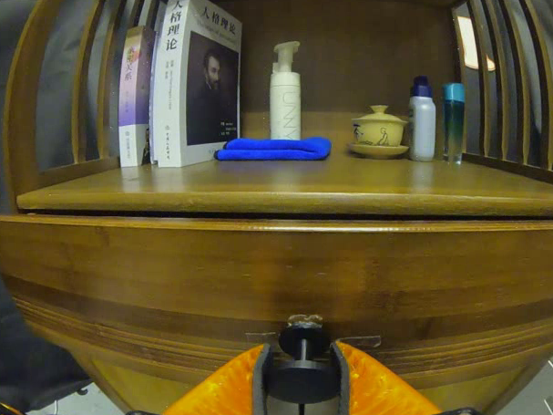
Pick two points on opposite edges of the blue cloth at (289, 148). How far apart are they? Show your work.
Actual size ≈ 13.4 cm
Opposite edges: (224, 148), (330, 148)
Size in pixels = 330 - 224 = 106 px
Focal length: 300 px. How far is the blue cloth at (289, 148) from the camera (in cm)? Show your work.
Depth = focal length * actual size / size in pixels = 300 * 13.4 / 106 = 37.9 cm
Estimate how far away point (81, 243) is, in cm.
15.5
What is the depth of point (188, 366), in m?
0.176
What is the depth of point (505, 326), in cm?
15.3
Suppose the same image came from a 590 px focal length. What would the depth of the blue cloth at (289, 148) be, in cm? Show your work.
Depth = focal length * actual size / size in pixels = 590 * 13.4 / 106 = 74.6 cm
